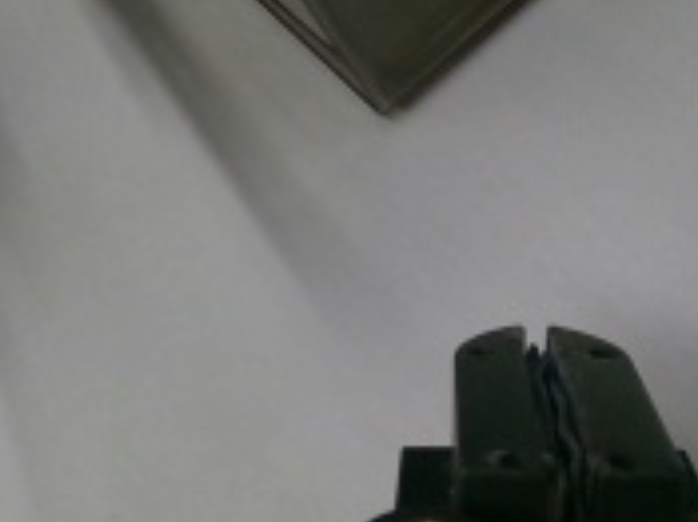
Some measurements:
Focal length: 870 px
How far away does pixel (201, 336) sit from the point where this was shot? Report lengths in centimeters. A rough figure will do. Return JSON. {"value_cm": 18}
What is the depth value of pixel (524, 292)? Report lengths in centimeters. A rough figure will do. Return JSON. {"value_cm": 15}
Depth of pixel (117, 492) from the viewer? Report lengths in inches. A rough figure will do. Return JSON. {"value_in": 7}
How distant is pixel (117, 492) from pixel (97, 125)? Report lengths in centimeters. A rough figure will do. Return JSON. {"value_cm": 11}
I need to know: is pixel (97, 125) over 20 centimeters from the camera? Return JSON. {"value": true}
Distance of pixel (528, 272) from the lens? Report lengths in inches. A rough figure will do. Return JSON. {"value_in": 6}
